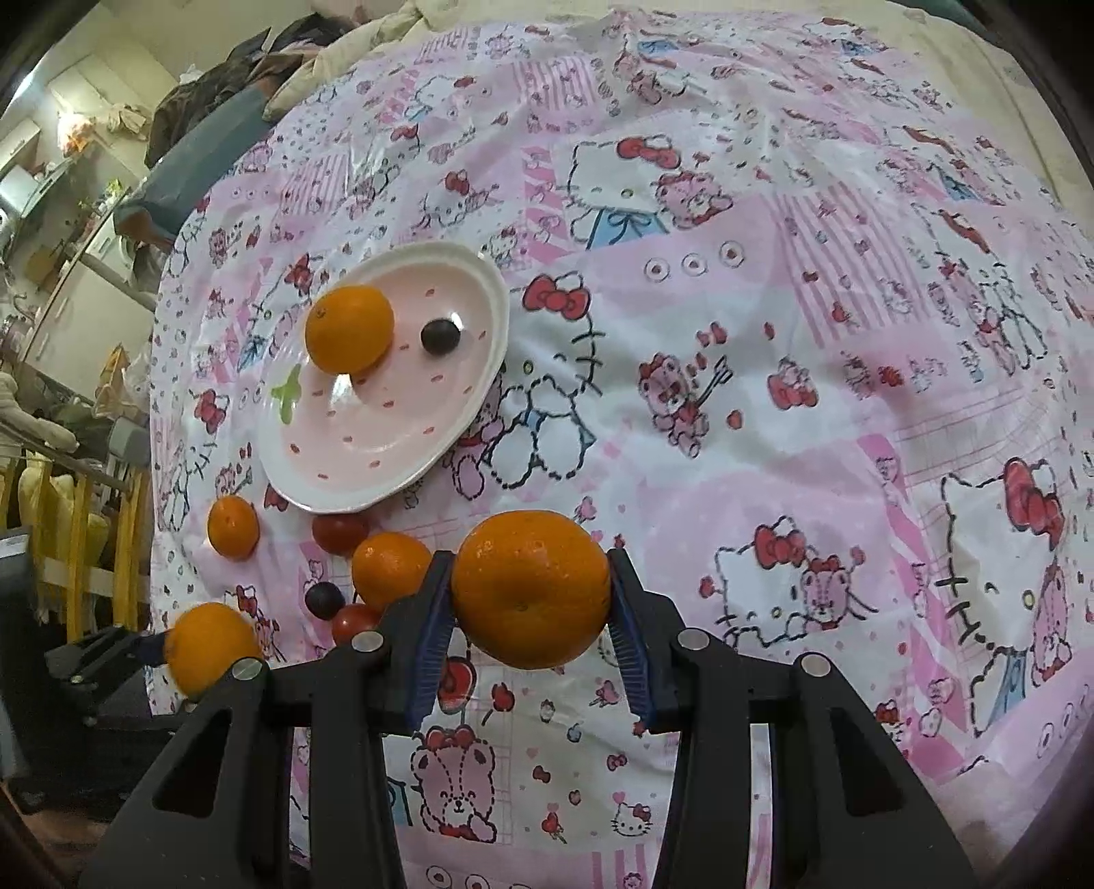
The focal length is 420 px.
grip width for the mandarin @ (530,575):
3.8 cm.
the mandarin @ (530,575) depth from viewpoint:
9.2 cm.
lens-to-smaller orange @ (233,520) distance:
23.6 cm.
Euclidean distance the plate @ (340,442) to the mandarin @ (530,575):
21.4 cm.
